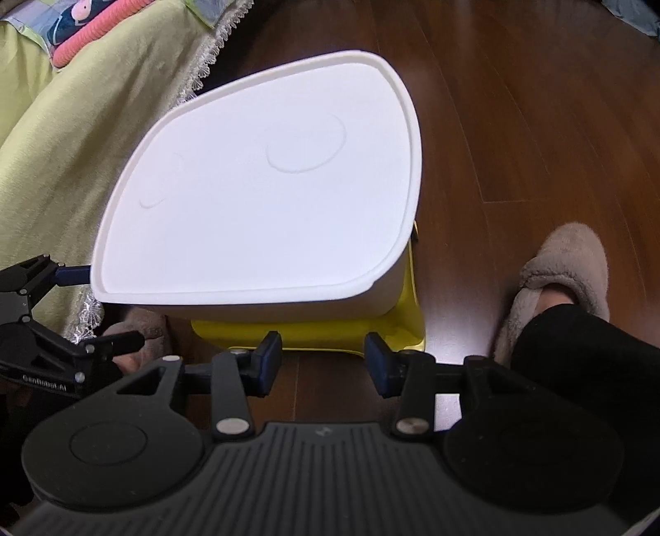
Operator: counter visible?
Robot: no
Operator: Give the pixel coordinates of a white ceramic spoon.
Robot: not in frame
